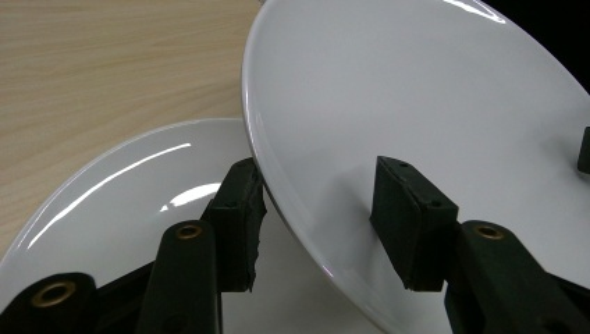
Of the spot at (412,173) and the spot at (117,36), which sits deeper in the scene?

The spot at (117,36), it's more distant.

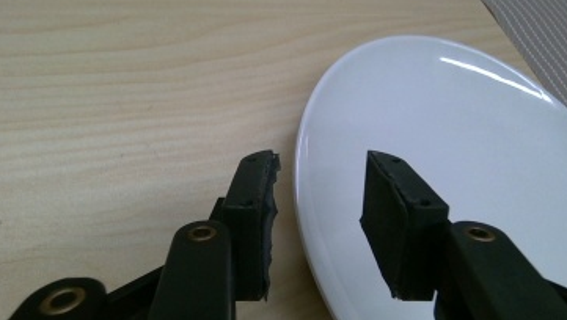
Of the spot at (470,72) and the spot at (509,264), which sits deeper in the scene?

The spot at (470,72), it's more distant.

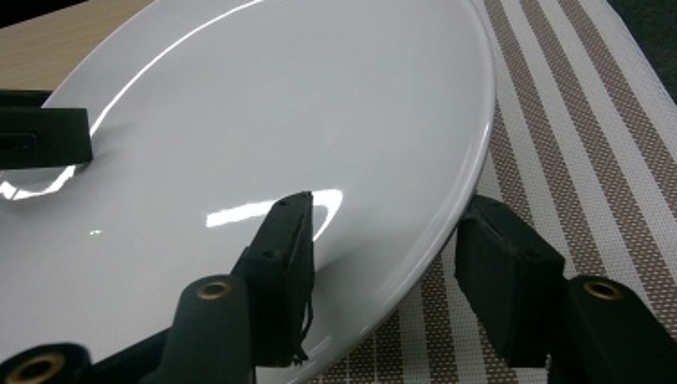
Of the spot at (397,49) and the spot at (101,172), which sits deeper in the scene?

The spot at (101,172), it's more distant.

